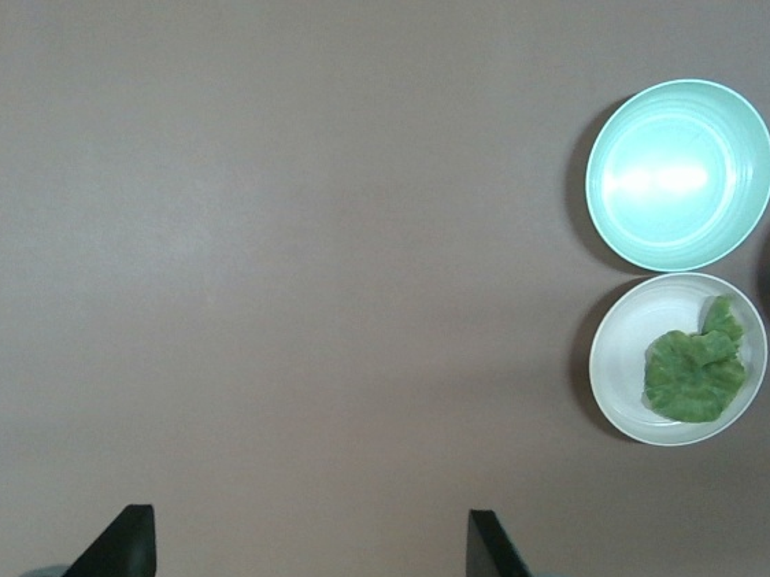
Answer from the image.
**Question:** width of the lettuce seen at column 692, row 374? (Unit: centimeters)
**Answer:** 12.6 centimeters

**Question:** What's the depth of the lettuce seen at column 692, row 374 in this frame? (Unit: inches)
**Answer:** 23.7 inches

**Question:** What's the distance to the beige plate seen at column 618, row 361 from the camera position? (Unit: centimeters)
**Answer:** 61.1 centimeters

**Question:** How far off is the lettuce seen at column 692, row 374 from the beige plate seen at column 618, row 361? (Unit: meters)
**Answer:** 0.083 meters

